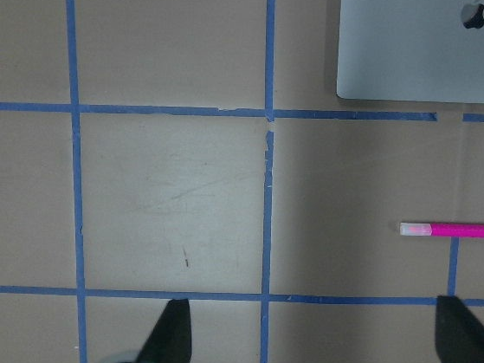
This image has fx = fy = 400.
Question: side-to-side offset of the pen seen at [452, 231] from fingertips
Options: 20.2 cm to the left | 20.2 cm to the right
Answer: 20.2 cm to the right

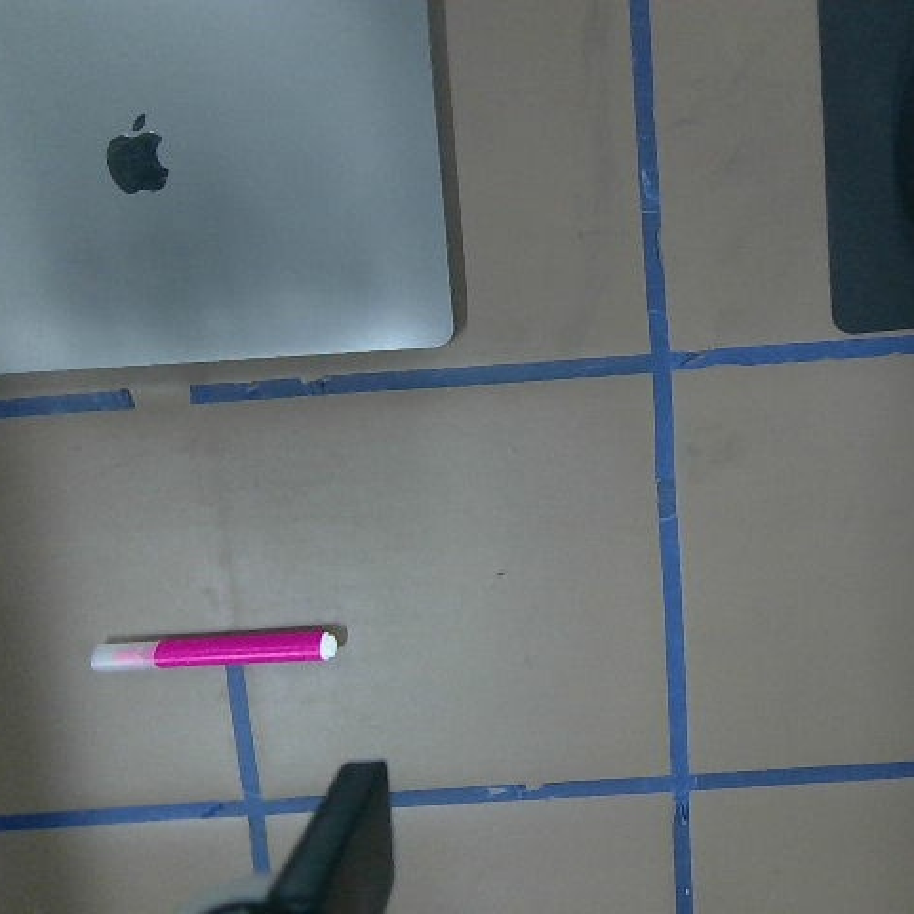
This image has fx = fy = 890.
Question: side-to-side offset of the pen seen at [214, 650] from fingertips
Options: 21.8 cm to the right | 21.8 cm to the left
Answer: 21.8 cm to the left

